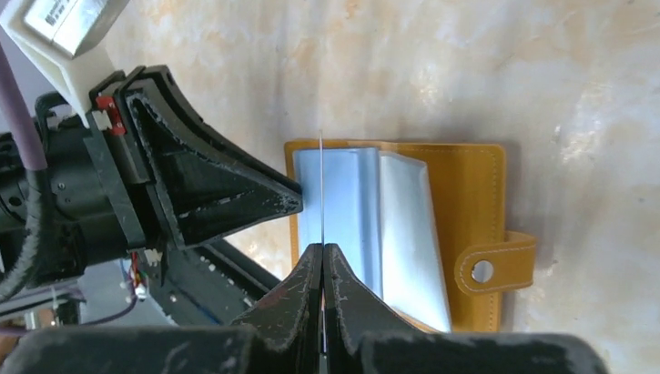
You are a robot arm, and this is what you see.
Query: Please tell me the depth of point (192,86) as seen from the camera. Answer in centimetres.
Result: 37.2 cm.
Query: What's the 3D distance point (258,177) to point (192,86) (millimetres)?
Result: 179 mm.
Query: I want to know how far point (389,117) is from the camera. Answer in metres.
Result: 0.226 m.
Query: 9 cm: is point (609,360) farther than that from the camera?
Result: Yes.
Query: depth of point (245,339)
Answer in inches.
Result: 1.3 in.
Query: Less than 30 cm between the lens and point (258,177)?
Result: Yes.
